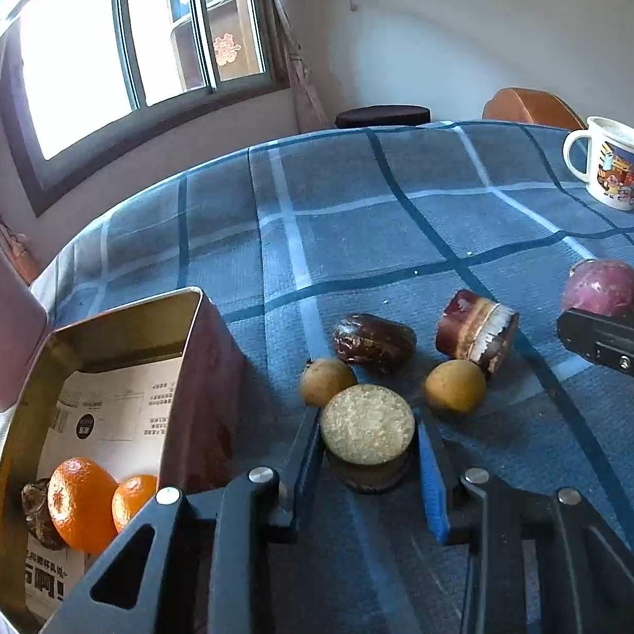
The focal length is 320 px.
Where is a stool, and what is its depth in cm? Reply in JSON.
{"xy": [380, 115], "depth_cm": 161.5}
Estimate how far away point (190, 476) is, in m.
0.091
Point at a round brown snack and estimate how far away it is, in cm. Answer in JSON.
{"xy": [366, 425], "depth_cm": 10.6}
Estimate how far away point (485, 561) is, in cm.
4.8
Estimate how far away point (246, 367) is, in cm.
16.6
